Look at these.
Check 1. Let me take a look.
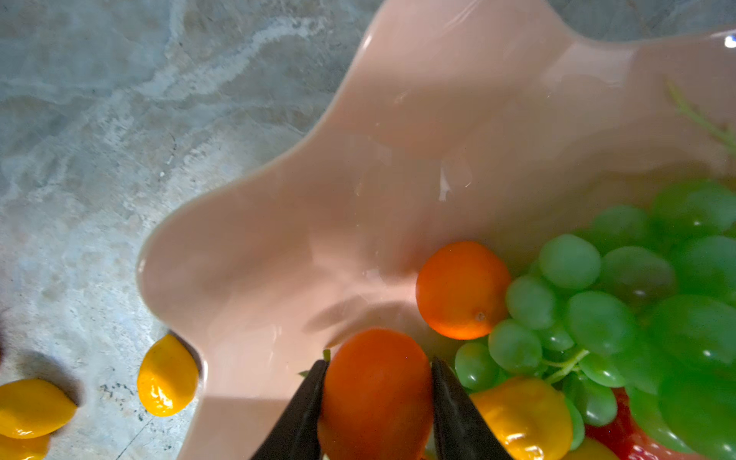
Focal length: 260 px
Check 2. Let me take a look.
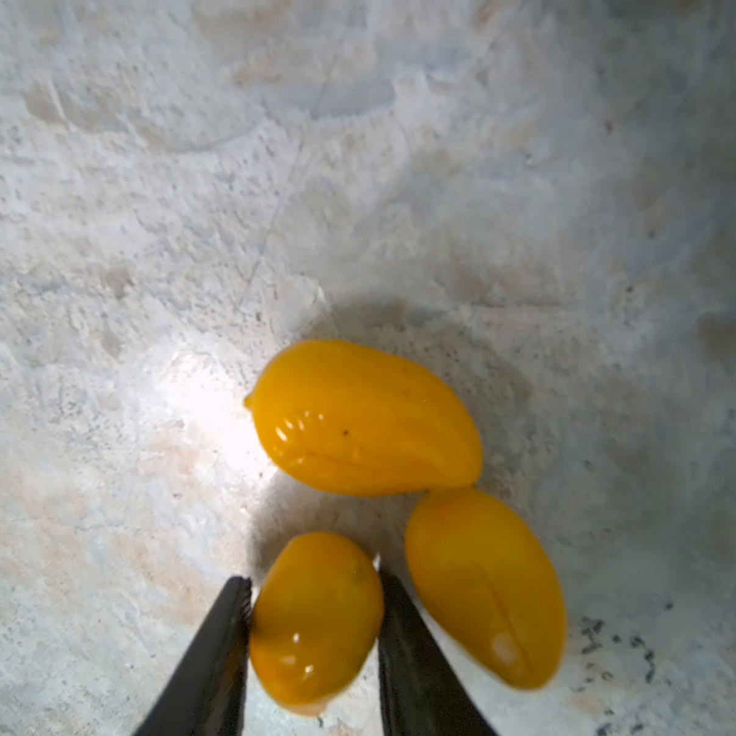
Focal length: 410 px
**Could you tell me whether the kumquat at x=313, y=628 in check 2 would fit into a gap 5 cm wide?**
yes

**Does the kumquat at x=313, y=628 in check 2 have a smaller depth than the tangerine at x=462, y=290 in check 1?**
yes

